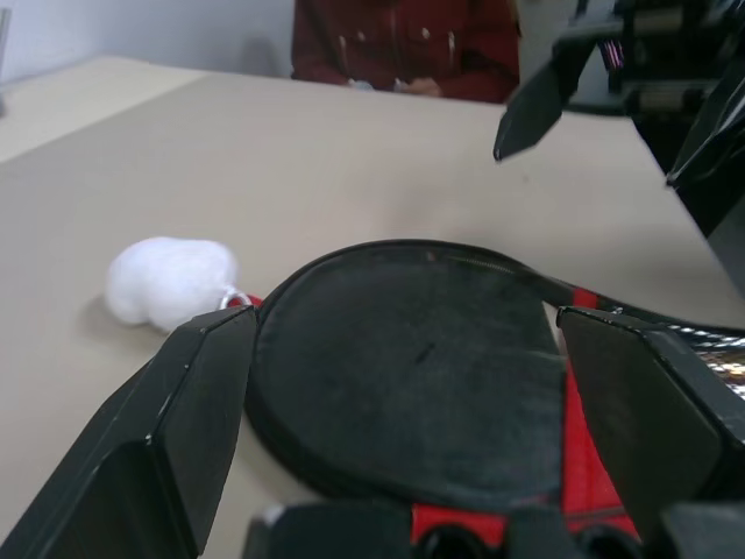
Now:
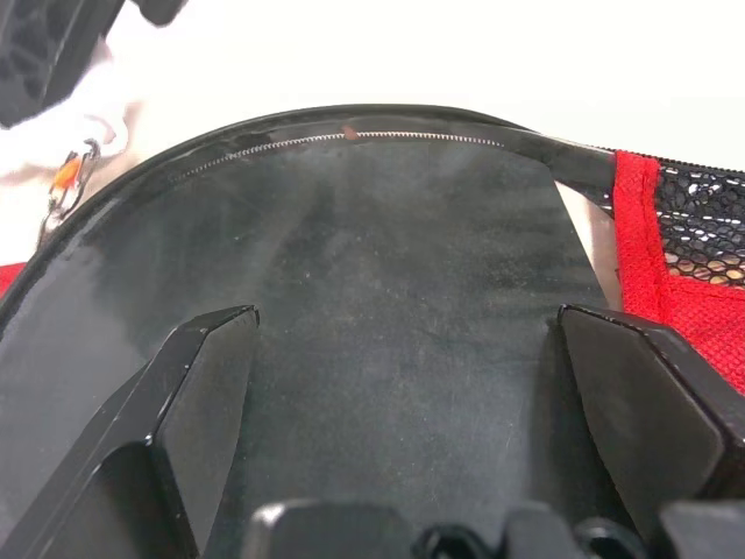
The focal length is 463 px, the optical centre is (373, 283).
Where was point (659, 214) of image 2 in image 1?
hidden
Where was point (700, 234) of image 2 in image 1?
hidden
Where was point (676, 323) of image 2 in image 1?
hidden
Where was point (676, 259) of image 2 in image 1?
hidden
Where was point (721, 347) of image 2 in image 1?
hidden
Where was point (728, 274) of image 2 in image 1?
hidden
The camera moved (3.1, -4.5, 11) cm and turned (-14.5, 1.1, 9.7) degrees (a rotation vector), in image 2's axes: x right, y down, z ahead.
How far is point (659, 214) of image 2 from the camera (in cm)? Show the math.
Same point in image 1: hidden, so can't triangulate
Depth ≈ 12.1 cm
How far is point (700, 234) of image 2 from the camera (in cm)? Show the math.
Same point in image 1: hidden, so can't triangulate
Depth ≈ 11.6 cm
